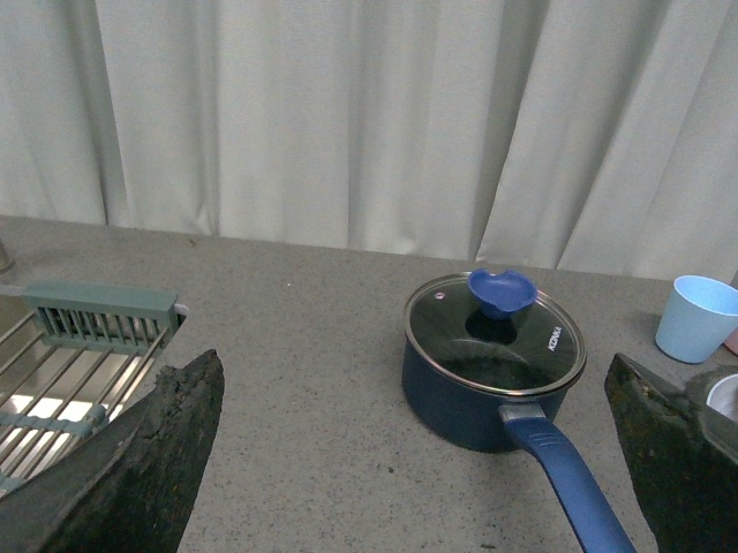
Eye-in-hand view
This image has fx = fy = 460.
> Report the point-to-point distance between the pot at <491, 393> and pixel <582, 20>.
0.442 m
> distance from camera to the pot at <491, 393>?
0.371 m
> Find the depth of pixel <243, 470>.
0.394 m
